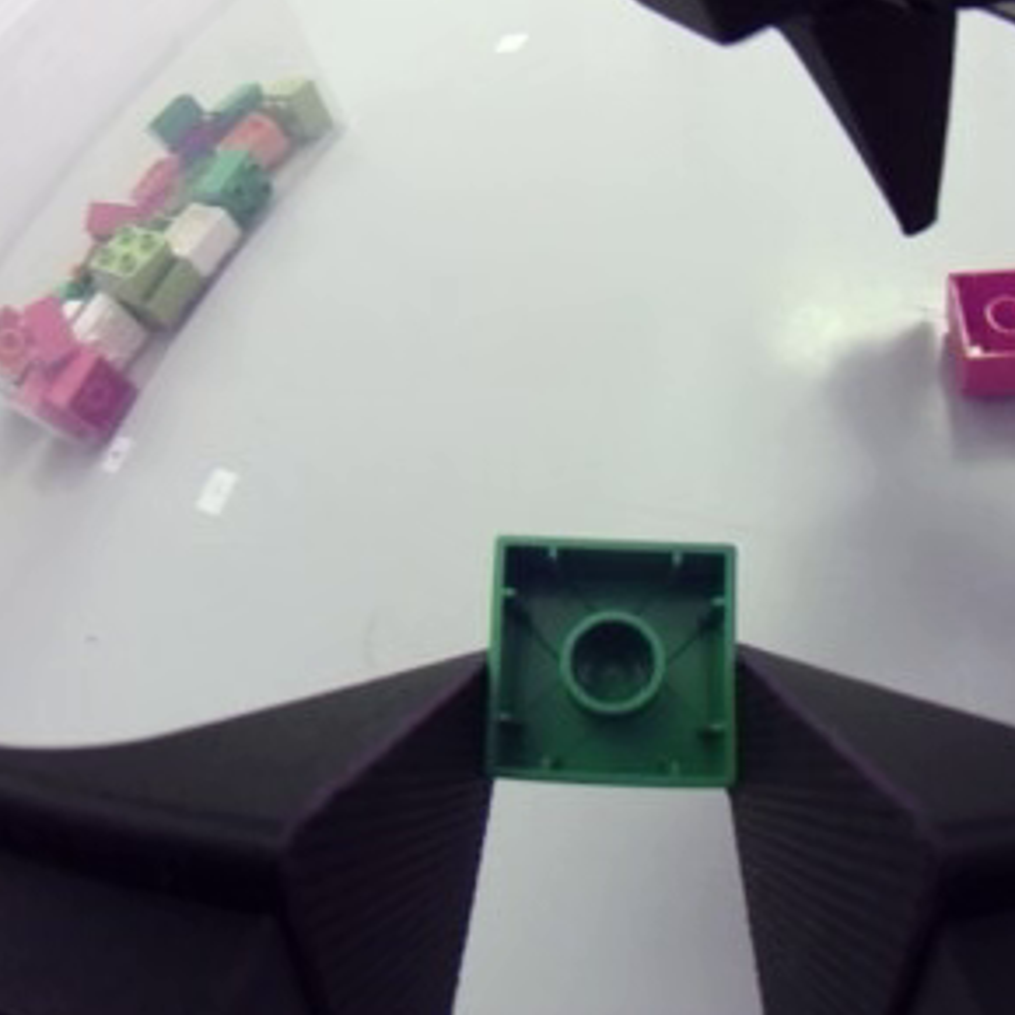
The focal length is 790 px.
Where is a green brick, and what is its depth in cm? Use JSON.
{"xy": [614, 614], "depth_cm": 9.8}
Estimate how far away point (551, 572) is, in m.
0.10
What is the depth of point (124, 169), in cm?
28.9
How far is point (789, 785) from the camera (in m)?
0.07
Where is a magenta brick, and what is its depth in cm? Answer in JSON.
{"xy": [1002, 306], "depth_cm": 20.2}
